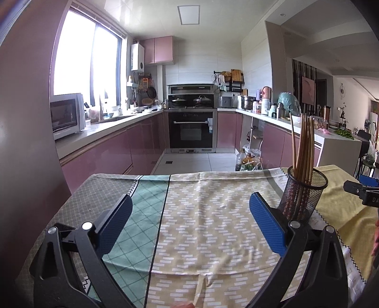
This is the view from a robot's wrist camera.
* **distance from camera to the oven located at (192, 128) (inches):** 97.1
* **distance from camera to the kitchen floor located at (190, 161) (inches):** 90.1
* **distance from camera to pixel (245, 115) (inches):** 78.6
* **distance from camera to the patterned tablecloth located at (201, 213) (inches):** 10.6
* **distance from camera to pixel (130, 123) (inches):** 45.0
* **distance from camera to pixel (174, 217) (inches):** 10.2
